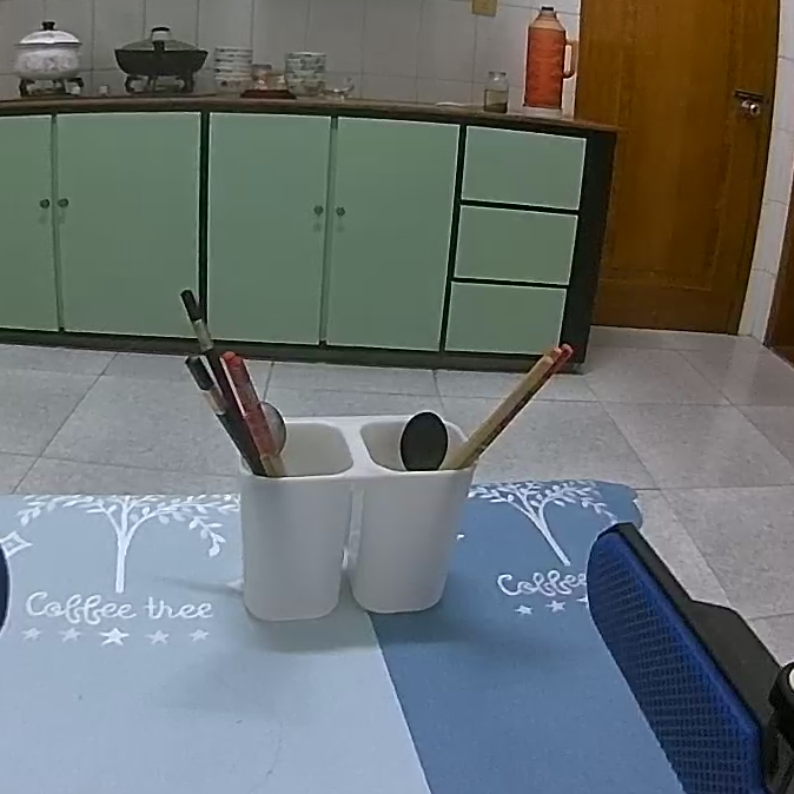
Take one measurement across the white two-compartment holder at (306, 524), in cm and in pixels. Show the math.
Real span ≈ 13.9 cm
Edge pixels: (241, 520), (459, 516)
Span in the image = √((459 − 241)² + (520 − 516)²) = 218 px
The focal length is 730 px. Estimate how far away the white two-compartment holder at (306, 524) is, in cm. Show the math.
Depth = focal length × real span / span in the image = 730 × 13.9 / 218 = 46.5 cm
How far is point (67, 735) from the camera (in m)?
0.351
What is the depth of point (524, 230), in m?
2.029
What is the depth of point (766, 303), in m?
2.512
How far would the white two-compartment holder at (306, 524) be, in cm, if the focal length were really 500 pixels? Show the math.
Depth = focal length × real span / span in the image = 500 × 13.9 / 218 = 31.9 cm
